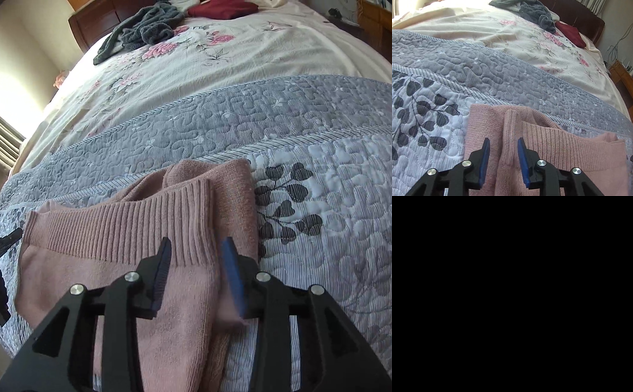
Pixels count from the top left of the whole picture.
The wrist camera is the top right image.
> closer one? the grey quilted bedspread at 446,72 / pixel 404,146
Pixel 404,146
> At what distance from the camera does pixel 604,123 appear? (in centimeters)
About 33.5 centimeters
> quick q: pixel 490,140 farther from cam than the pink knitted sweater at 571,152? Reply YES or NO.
NO
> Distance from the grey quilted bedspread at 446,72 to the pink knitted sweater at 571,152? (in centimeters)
About 26.7 centimeters
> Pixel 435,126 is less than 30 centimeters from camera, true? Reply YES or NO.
YES
